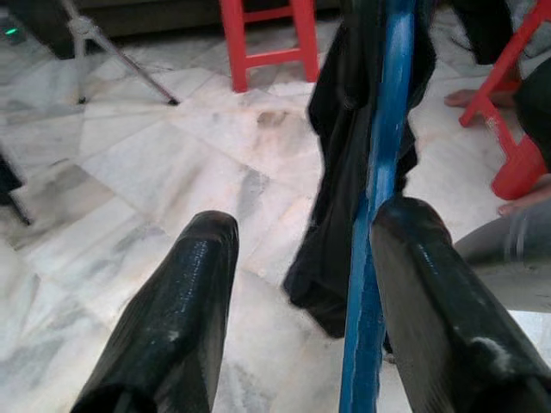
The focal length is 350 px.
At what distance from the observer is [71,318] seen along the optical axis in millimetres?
871

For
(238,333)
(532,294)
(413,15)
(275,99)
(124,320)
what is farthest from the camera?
(275,99)

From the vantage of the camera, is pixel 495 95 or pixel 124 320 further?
pixel 495 95

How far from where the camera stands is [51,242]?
3.302ft

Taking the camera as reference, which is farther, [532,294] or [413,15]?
[532,294]

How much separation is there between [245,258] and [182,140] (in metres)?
0.519

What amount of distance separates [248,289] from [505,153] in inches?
29.42

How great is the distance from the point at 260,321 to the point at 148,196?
531 millimetres

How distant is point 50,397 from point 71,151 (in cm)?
79.7

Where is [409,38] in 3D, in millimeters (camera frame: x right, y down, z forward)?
(48, -64, 129)

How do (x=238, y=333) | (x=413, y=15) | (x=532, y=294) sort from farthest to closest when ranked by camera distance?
(x=238, y=333) > (x=532, y=294) > (x=413, y=15)

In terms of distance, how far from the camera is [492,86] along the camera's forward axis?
3.187ft

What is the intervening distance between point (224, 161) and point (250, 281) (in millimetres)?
425

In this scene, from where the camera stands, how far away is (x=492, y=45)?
3.226 ft

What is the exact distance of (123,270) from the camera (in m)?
0.931

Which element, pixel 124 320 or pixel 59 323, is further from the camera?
pixel 59 323

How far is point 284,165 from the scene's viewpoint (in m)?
1.086

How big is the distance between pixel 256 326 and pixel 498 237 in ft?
2.112

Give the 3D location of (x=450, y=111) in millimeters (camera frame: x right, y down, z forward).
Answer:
(563, -324, 1148)

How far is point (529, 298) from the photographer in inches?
11.11

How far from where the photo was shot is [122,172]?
1.133 m

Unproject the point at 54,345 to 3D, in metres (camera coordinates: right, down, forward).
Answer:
(-0.553, 0.333, 0.838)

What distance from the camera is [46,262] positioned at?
0.969m
